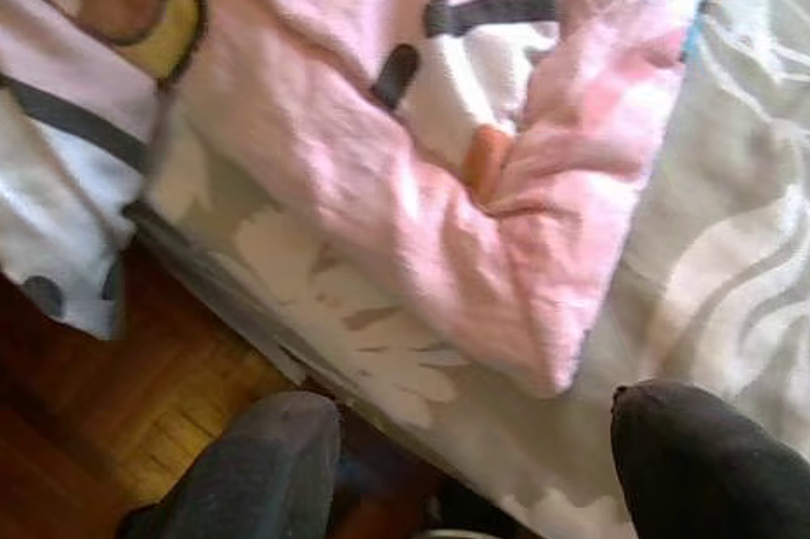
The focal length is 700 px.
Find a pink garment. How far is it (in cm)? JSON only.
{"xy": [503, 262], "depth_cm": 21.0}
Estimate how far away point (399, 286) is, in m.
0.222
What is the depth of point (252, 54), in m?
0.205
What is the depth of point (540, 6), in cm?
21.1
